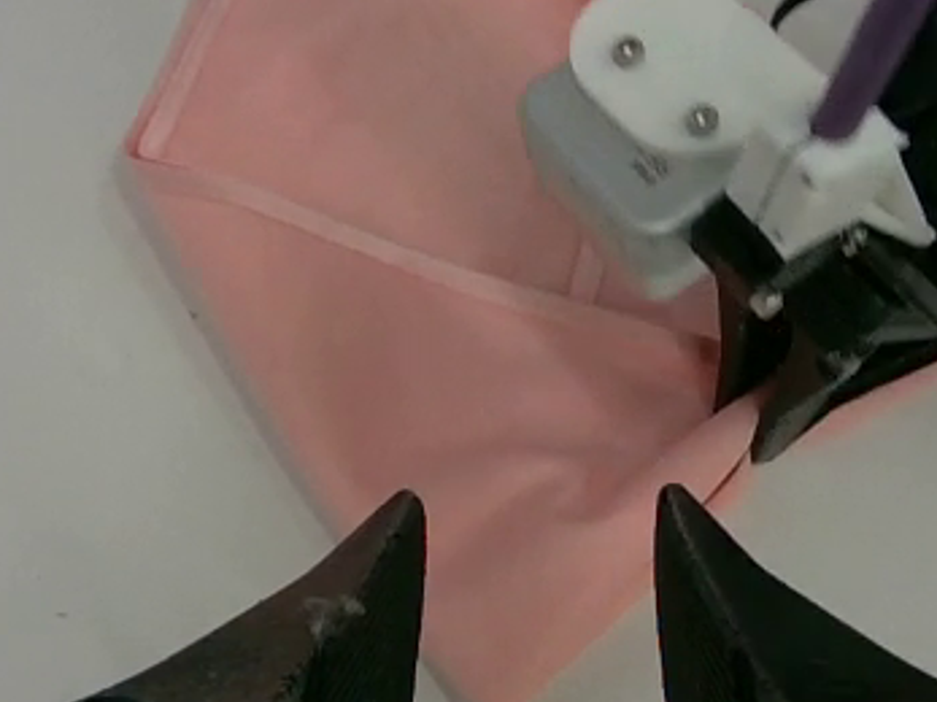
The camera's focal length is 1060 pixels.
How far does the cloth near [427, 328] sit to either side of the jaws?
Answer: 0.034 m to the left.
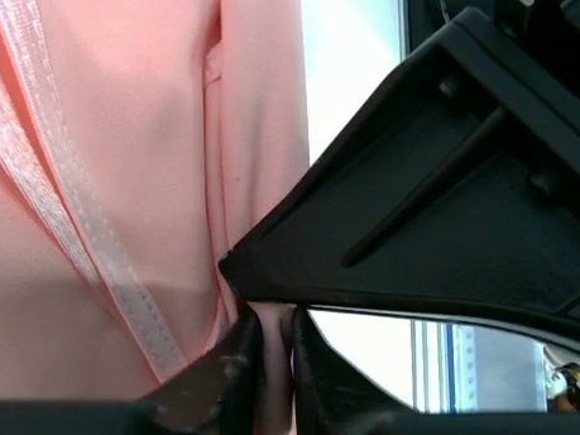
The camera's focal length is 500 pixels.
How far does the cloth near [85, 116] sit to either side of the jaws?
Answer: 0.041 m to the left.
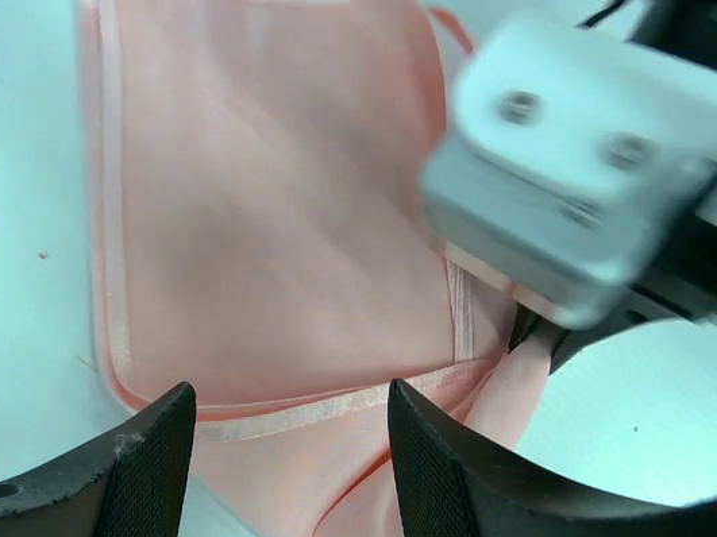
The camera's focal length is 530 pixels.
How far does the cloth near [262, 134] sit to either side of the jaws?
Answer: 0.012 m to the left.
